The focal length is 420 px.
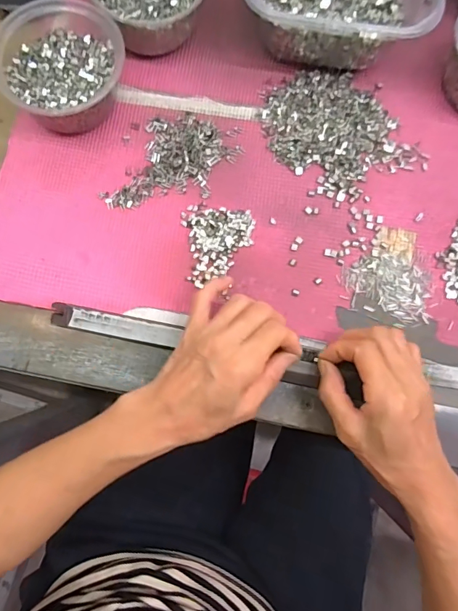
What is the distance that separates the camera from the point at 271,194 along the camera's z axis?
1.344ft

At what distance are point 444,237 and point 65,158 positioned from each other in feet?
1.214

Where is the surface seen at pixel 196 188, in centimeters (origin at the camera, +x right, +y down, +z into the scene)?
(-3.2, -11.2, 40.3)

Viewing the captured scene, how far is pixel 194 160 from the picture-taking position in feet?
1.334

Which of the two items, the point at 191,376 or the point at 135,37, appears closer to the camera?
the point at 191,376

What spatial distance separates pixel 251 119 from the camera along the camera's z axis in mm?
426

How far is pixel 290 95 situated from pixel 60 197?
0.248m

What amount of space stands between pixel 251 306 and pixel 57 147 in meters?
0.254

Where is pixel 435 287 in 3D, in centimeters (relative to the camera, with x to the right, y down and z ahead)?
(18.7, -1.6, 40.0)

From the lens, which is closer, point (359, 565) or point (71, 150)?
point (71, 150)

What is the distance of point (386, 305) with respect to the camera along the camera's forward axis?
394mm

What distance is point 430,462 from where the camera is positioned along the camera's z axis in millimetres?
311

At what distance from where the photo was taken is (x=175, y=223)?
39.6 centimetres

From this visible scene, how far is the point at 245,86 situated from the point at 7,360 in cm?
35.6

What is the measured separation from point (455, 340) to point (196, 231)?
0.828 feet

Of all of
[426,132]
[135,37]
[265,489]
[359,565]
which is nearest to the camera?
[135,37]

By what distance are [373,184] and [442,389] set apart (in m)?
0.199

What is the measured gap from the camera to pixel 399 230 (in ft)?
1.344

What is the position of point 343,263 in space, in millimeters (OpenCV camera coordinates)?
(104, -39, 399)

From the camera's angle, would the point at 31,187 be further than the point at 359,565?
No

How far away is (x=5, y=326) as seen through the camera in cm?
37.5

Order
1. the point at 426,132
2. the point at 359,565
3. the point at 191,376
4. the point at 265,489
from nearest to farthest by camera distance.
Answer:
1. the point at 191,376
2. the point at 426,132
3. the point at 359,565
4. the point at 265,489

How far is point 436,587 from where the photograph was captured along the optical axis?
1.026 ft
